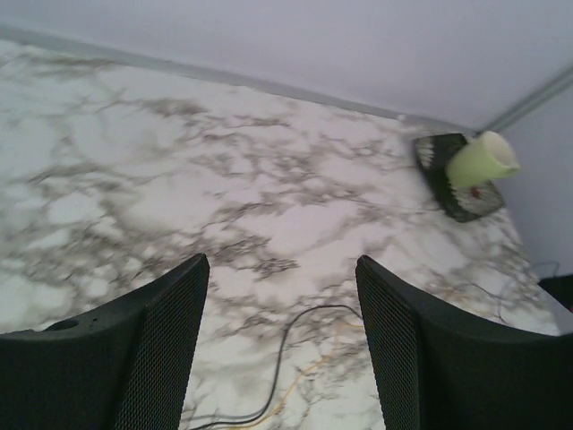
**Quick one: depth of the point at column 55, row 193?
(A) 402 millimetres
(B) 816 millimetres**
A

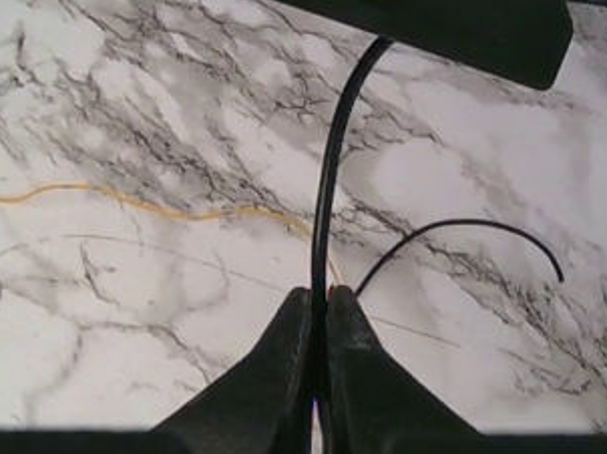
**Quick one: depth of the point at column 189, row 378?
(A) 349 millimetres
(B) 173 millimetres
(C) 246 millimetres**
A

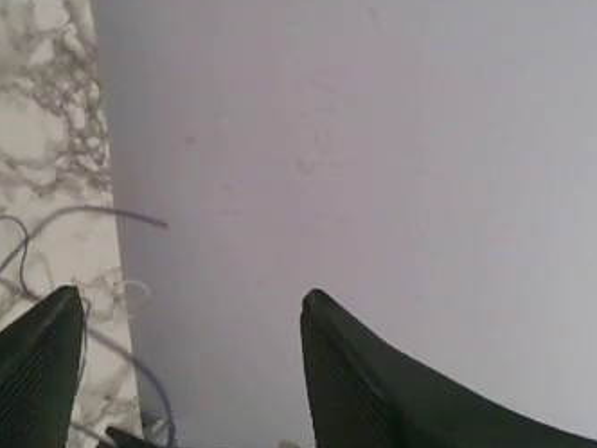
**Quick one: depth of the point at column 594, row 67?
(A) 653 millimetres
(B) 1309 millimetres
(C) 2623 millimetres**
A

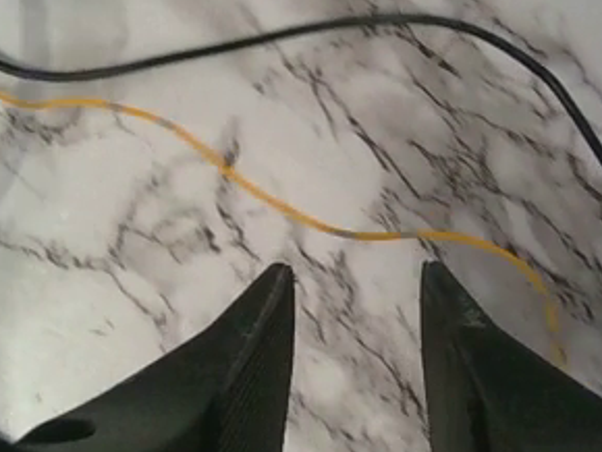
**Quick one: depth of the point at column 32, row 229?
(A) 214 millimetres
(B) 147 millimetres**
A

